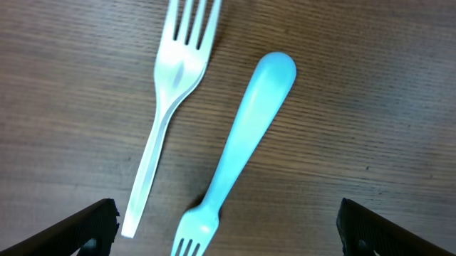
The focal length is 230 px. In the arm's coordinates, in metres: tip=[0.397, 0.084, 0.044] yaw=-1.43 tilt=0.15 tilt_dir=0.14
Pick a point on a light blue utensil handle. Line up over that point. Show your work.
Light blue utensil handle: pixel (274, 74)
Going straight down, the gripper lands at: (226, 157)
Gap right in the image: about 0.025 m
Gap up in the image: about 0.051 m
Image right, in the arm's axes = (cos(yaw), sin(yaw)) = (cos(-1.43), sin(-1.43)) = (0.140, -0.990)
Image up, in the arm's axes = (-sin(yaw), cos(yaw)) = (0.990, 0.140)
Move = gap right * image right + gap up * image up = 0.025 * (0.140, -0.990) + 0.051 * (0.990, 0.140) = (0.054, -0.018) m
Target = tip + move = (0.397, 0.084) + (0.054, -0.018) = (0.451, 0.066) m
Distance to move = sqrt(0.054^2 + (-0.018)^2) = 0.057 m
Lined up before moving (within 0.02 m)? 0.057 >= 0.02, so no
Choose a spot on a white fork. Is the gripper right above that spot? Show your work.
White fork: pixel (182, 59)
Going straight down, the gripper lands at: (226, 157)
Gap right in the image: about -0.025 m
Gap up in the image: about 0.058 m
Image right, in the arm's axes = (cos(yaw), sin(yaw)) = (cos(-1.43), sin(-1.43)) = (0.140, -0.990)
Image up, in the arm's axes = (-sin(yaw), cos(yaw)) = (0.990, 0.140)
Move = gap right * image right + gap up * image up = -0.025 * (0.140, -0.990) + 0.058 * (0.990, 0.140) = (0.054, 0.033) m
Target = tip + move = (0.397, 0.084) + (0.054, 0.033) = (0.451, 0.117) m
Distance to move = sqrt(0.054^2 + 0.033^2) = 0.063 m
Lined up (within 0.02 m)? 0.063 >= 0.02, so no
